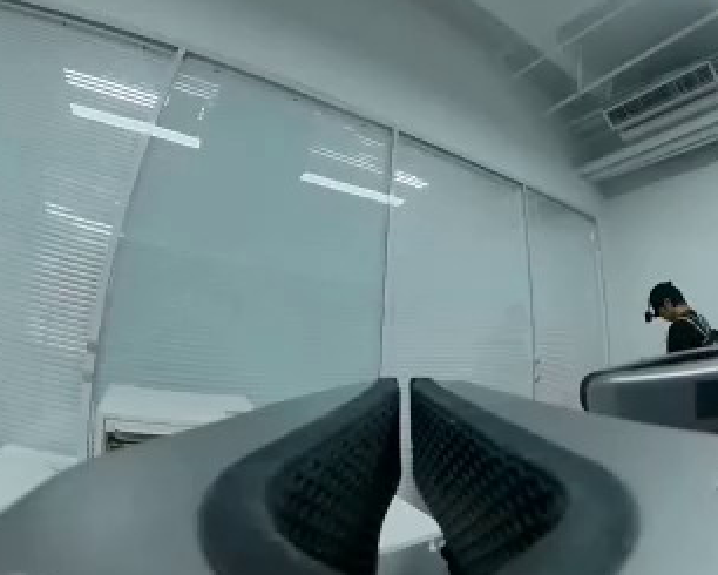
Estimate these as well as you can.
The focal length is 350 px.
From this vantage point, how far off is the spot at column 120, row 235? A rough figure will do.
approximately 110 cm
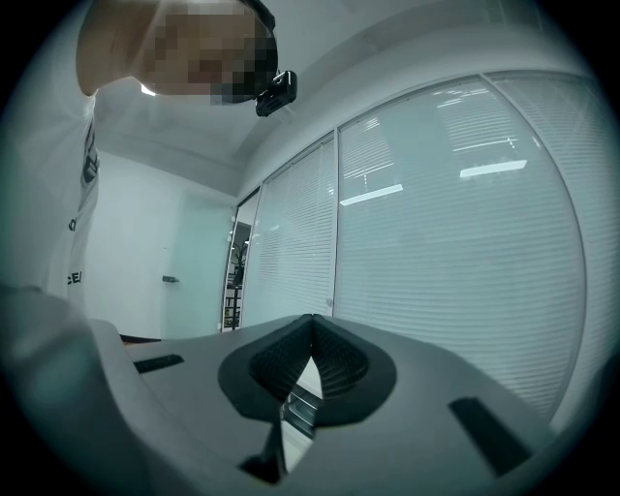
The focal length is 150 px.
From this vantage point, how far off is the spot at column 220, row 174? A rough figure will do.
approximately 215 cm
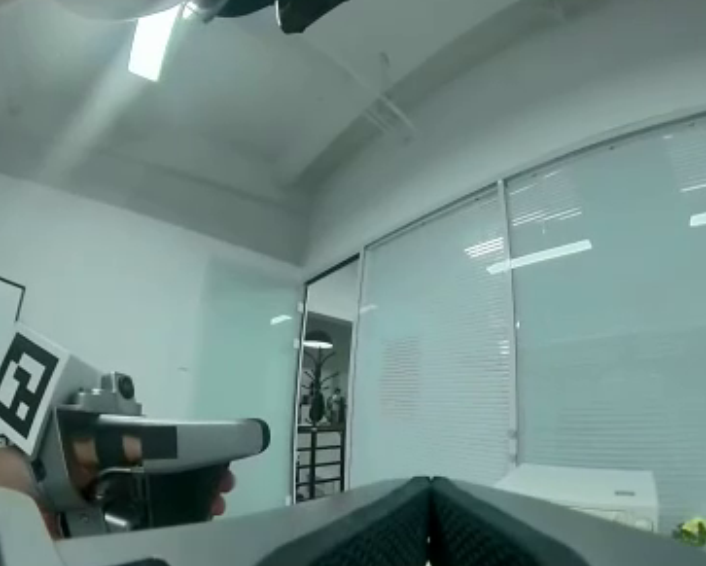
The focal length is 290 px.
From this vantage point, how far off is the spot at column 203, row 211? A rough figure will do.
approximately 260 cm
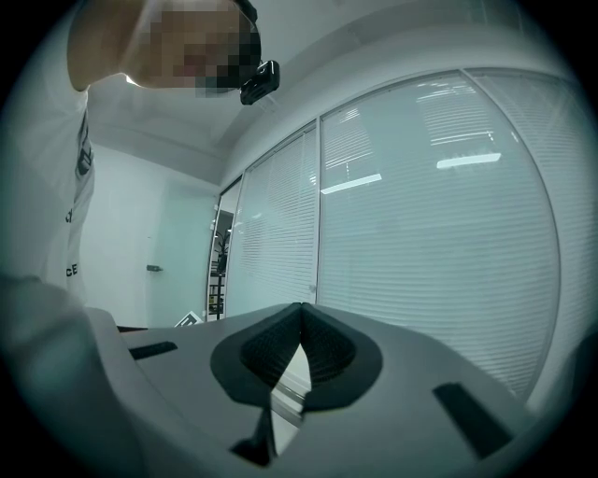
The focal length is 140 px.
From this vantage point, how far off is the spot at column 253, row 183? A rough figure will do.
approximately 137 cm
